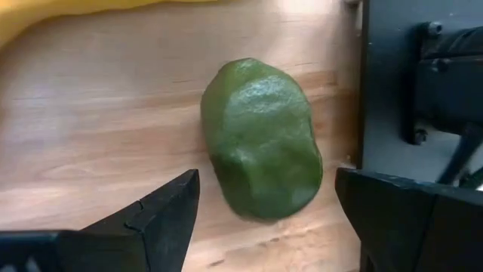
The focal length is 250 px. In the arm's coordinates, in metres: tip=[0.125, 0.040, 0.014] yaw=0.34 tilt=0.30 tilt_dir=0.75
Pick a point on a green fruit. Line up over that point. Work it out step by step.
Green fruit: pixel (266, 159)
Where the gripper would land: (269, 178)
Gap right in the picture ≈ -0.006 m
Gap up in the picture ≈ 0.014 m
Picture right, in the arm's axes = (cos(yaw), sin(yaw)) = (cos(0.34), sin(0.34)) = (0.943, 0.333)
Picture up, in the arm's axes = (-sin(yaw), cos(yaw)) = (-0.333, 0.943)
Move = gap right · picture right + gap up · picture up = -0.006 · (0.943, 0.333) + 0.014 · (-0.333, 0.943) = (-0.010, 0.011) m
Target = tip + move = (0.125, 0.040) + (-0.010, 0.011) = (0.115, 0.051) m
Length of the move = √((-0.010)² + 0.011²) = 0.015 m
Lined up before moving (within 0.02 m)? 0.015 < 0.02, so yes
